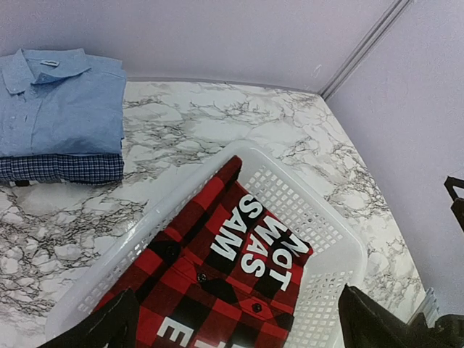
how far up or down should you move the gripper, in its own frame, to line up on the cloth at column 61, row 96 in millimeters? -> up 80 millimeters
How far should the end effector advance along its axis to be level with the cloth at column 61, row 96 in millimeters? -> 231 millimeters
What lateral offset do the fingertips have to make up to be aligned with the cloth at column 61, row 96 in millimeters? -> left 248 millimeters
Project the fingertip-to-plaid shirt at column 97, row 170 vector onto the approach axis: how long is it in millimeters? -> 209 millimeters
